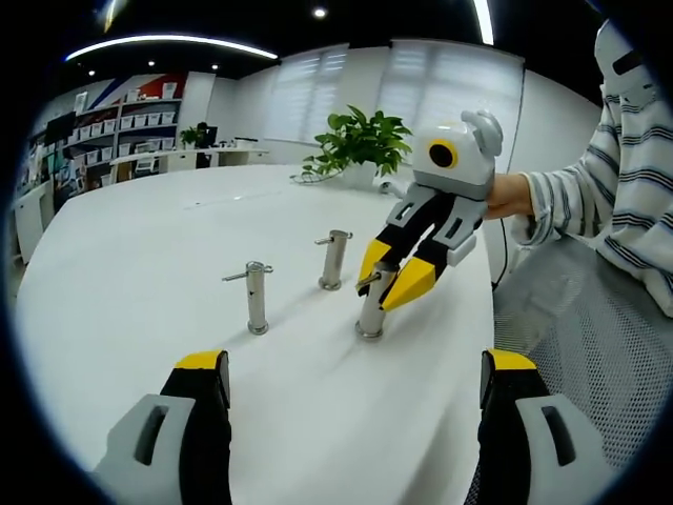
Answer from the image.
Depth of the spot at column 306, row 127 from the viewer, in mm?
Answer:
Roughly 2962 millimeters from the viewpoint.
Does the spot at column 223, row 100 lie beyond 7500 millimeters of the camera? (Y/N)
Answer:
N
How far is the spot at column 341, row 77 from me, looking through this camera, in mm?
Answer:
The depth is 2439 millimeters.
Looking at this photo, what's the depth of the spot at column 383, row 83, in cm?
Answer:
It's 219.8 centimeters away.
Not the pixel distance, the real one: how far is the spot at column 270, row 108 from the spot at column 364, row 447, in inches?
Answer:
About 177.1 inches, straight-line.
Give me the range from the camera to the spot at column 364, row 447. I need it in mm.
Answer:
I'd say 103 millimeters.
